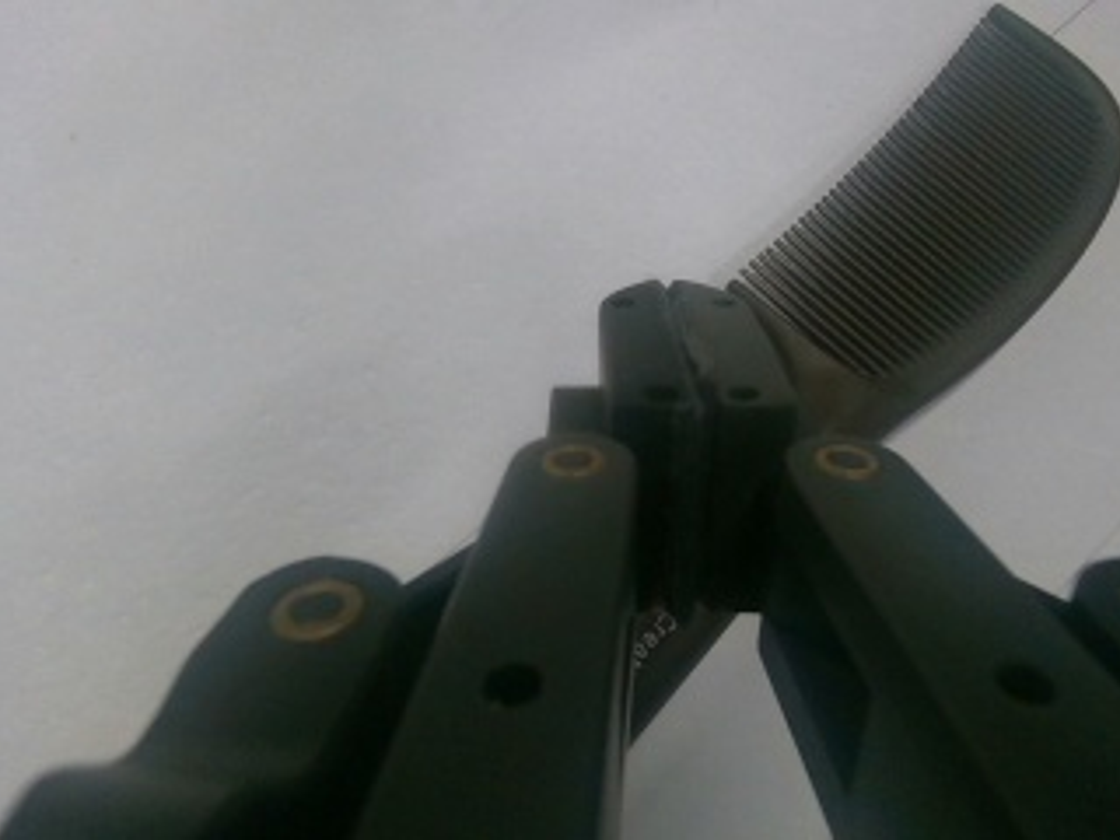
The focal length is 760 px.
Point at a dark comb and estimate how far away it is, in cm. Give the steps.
Position in the image: (922, 260)
Edge pixels: (863, 161), (1025, 316)
Size in pixels = sqrt((1025 - 863)^2 + (316 - 161)^2) = 224 px
Actual size: about 5.0 cm
Depth = focal length * actual size / size in pixels = 760 * 5.0 / 224 = 17.0 cm
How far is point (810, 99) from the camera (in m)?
0.17
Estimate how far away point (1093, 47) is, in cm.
18.4
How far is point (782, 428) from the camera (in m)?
0.09
